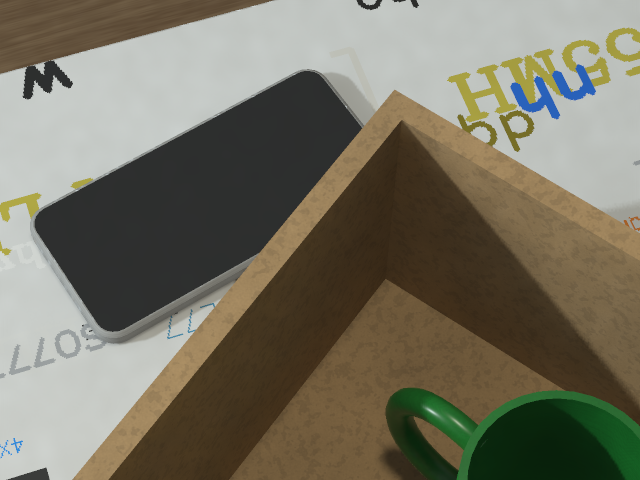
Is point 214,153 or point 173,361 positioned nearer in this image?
point 173,361

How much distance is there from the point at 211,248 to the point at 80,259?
0.172 feet

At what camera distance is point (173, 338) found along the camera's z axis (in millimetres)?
682

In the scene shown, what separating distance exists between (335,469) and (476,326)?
3.14 inches

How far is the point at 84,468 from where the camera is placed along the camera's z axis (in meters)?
0.528

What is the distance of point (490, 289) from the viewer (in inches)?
25.40

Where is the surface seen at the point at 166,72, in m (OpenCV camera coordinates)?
(-0.066, -0.072, 0.744)

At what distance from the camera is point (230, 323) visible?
553 millimetres

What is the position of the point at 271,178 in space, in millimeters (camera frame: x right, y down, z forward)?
(-20, -25, 709)

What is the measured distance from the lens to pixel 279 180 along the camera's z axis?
70.9 cm

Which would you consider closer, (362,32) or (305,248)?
(305,248)

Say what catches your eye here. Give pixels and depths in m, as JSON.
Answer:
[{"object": "phone", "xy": [192, 206], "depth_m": 0.702}]

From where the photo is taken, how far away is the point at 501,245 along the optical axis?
0.615 metres

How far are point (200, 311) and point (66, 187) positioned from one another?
8.1 cm

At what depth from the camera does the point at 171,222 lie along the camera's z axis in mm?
698

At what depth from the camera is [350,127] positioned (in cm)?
72.2

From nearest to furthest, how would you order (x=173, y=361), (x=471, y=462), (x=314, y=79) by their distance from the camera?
(x=173, y=361) < (x=471, y=462) < (x=314, y=79)

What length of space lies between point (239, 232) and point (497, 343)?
0.370 feet
